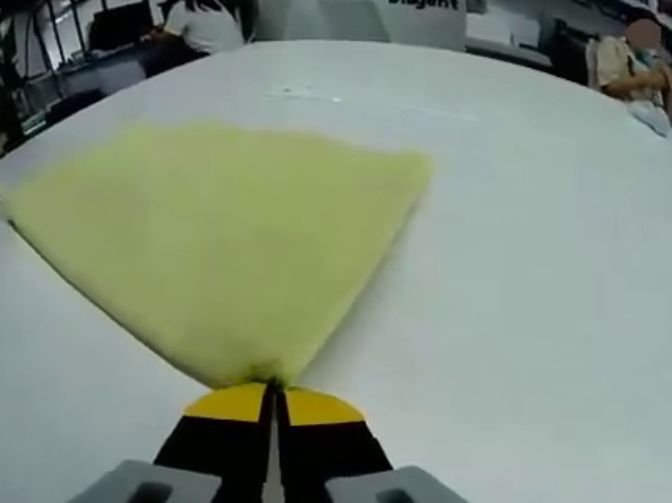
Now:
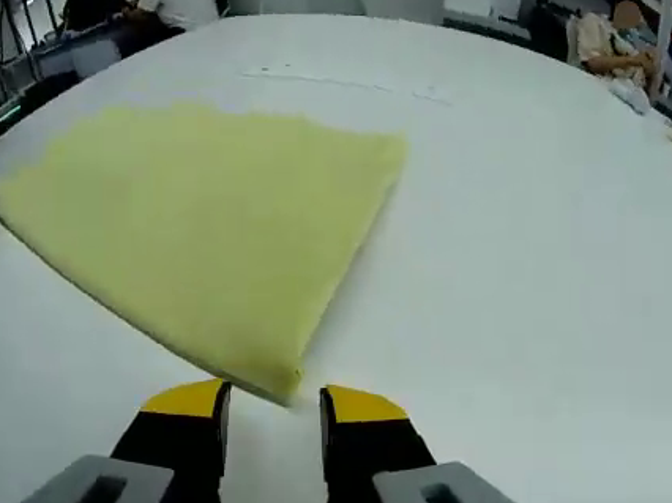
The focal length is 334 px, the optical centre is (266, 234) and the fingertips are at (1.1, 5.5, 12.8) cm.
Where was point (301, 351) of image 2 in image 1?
[303, 366]
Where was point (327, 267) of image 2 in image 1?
[342, 282]
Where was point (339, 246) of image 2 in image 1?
[357, 263]
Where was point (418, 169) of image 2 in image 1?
[440, 187]
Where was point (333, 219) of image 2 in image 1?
[351, 234]
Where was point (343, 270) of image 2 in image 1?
[359, 286]
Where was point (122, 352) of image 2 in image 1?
[121, 361]
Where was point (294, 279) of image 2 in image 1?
[305, 292]
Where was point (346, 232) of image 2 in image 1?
[364, 249]
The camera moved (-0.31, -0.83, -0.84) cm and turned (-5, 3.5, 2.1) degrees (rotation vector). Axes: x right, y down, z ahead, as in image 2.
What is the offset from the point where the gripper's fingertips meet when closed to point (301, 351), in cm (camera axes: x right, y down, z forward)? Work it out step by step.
Match in image 1: (303, 366)
Lens distortion: too large to triangulate
Estimated depth ~ 14.0 cm
Right of the camera ~ 1.5 cm
Down from the camera ~ 5.2 cm
Offset = (right, down, depth) - fingertips = (1.5, 5.2, 14.0) - (1.1, 5.5, 12.8) = (0.4, -0.3, 1.2) cm
If I closed now, would that point be between the fingertips? maybe
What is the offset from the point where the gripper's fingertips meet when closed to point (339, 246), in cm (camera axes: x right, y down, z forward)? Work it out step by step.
Match in image 1: (357, 263)
Lens distortion: small
Corrected for the turn = (357, 263) rotated by (5, -3.5, -2.1) degrees = (336, 231)
Parallax in y = 231 - 246 = -15 px
Pixels from centre = 231 - 234 = -3 px
Depth = (focal length * move down - pixels from centre * move ahead) / parallax = (334 * (-0.83) - (-3) * (-0.84)) / (-15) = (-277.22 - 2.52) / (-15) = -279.74 / (-15) = 18.6 cm
Right of the camera = (x - centre x) * depth / focal length = (339 - 266) * 18.6 / 334 = 4.1 cm
Down from the camera = (y - centre y) * depth / focal length = (246 - 234) * 18.6 / 334 = 0.7 cm
Offset = (right, down, depth) - fingertips = (4.1, 0.7, 18.6) - (1.1, 5.5, 12.8) = (3.0, -4.8, 5.8) cm
If I closed now, would that point be between the fingertips? no
